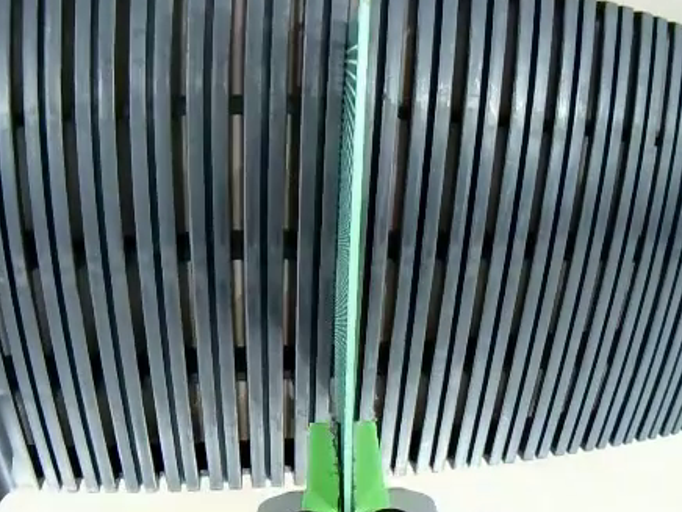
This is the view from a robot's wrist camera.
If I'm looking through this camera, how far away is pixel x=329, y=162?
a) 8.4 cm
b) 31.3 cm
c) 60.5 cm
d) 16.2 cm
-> d
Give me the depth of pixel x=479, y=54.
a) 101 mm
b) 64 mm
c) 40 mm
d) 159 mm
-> d
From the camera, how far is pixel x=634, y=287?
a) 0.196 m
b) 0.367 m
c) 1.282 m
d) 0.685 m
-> a
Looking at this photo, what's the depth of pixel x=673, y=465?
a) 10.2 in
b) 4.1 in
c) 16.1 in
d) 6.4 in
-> a
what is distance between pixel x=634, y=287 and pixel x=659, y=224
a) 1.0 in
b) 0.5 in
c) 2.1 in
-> a
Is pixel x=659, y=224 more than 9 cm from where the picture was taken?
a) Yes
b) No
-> a
